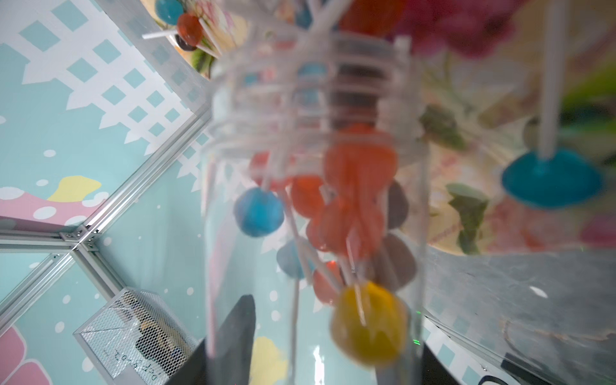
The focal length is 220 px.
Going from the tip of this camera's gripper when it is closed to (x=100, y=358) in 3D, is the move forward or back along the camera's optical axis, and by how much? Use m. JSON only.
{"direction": "forward", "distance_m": 0.241}

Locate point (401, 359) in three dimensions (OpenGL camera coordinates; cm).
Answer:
(2.5, -4.5, -5.9)

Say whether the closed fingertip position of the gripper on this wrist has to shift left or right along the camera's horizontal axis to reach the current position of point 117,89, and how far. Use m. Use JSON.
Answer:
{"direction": "left", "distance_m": 0.384}

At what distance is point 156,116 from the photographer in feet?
1.717

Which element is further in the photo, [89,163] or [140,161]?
[140,161]

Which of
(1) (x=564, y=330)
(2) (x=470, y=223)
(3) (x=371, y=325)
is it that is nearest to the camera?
(3) (x=371, y=325)

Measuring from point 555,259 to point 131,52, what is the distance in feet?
1.990

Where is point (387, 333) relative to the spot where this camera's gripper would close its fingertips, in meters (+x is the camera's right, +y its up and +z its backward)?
(0.022, 0.011, 0.034)

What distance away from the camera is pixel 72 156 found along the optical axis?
430 millimetres

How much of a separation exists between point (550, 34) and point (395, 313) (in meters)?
0.070

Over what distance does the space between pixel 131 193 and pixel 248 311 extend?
0.642 metres

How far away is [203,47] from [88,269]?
639 mm

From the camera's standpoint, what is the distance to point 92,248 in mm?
529

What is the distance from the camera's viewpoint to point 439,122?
0.221ft

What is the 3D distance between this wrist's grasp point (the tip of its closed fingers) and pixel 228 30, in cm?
13.0

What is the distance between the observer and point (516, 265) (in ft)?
0.342

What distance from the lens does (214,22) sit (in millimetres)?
109

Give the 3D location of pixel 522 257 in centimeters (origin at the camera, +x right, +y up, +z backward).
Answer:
(9.6, -3.0, -9.7)

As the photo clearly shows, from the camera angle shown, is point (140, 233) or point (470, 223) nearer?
point (470, 223)

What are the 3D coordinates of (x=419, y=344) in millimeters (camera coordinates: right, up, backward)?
(32, -43, -63)

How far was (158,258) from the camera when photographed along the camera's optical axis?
531mm

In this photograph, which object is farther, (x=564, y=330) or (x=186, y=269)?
(x=186, y=269)

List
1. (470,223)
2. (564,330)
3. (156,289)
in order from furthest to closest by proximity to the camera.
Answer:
(156,289) > (564,330) > (470,223)

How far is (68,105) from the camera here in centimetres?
38.2

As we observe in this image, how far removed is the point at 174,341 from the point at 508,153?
48.9 centimetres

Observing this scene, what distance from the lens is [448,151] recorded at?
74 millimetres

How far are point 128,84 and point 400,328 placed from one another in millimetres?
593
